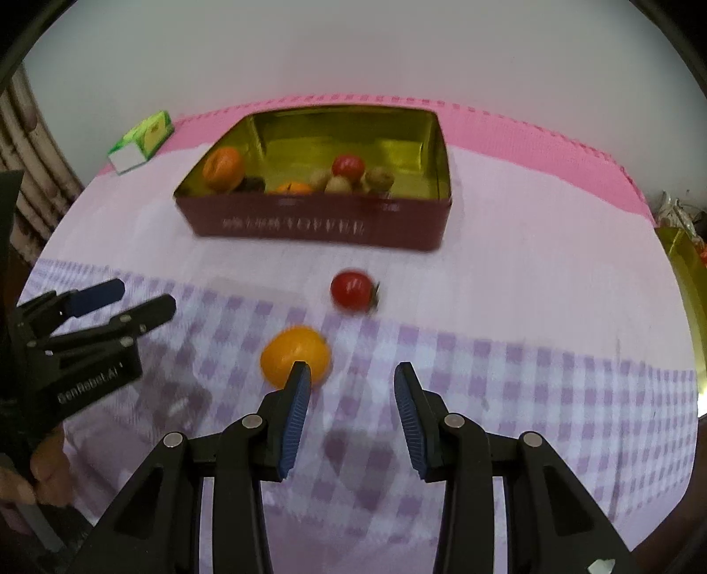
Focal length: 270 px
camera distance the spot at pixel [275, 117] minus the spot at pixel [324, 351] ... 12.6 cm.
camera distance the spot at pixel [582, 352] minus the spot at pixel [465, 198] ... -8.0 cm.
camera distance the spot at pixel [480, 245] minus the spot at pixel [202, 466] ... 14.2 cm.
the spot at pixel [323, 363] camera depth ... 14.7 cm.
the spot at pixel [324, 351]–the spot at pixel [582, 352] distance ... 19.3 cm.
